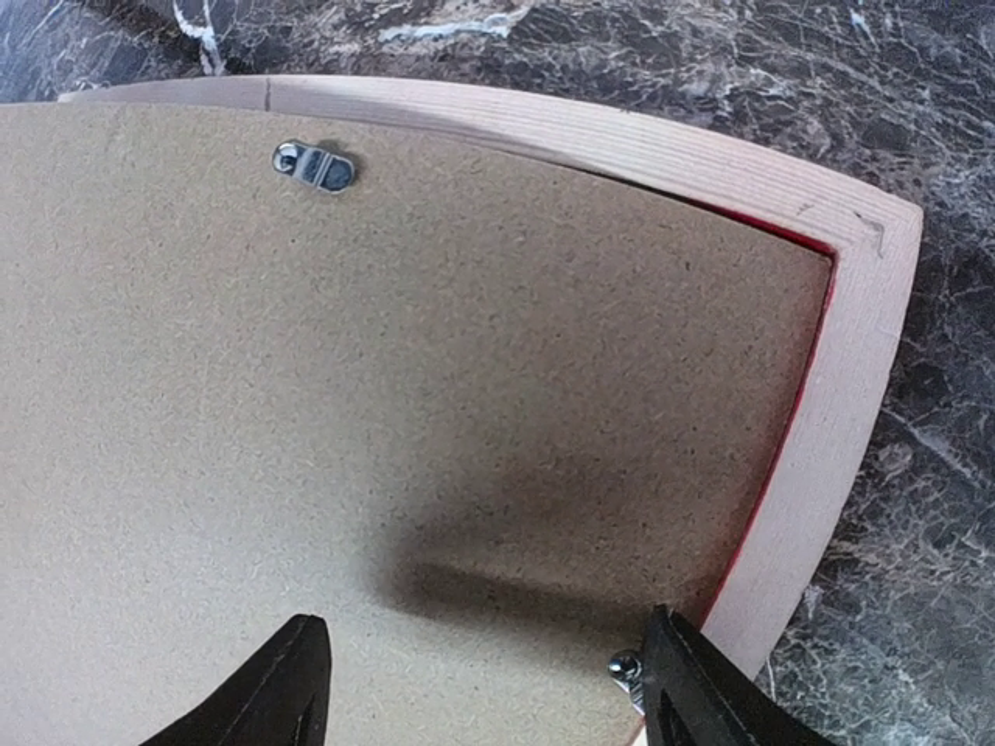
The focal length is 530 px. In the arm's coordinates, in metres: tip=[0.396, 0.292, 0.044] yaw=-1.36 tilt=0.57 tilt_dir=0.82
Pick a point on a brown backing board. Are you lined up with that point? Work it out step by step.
Brown backing board: pixel (423, 407)
Going straight down, the gripper lands at: (506, 617)
Error right in the image ≈ -0.017 m
Error up in the image ≈ 0.046 m
Image right, in the arm's axes = (cos(yaw), sin(yaw)) = (cos(-1.36), sin(-1.36)) = (0.209, -0.978)
Image up, in the arm's axes = (-sin(yaw), cos(yaw)) = (0.978, 0.209)
Move = error right × image right + error up × image up = -0.017 × (0.209, -0.978) + 0.046 × (0.978, 0.209) = (0.041, 0.026) m
Target = tip + move = (0.396, 0.292) + (0.041, 0.026) = (0.437, 0.318) m
Distance to move = √(0.041² + 0.026²) = 0.049 m
Lined up (within 0.02 m)? 0.049 ≥ 0.02, so no
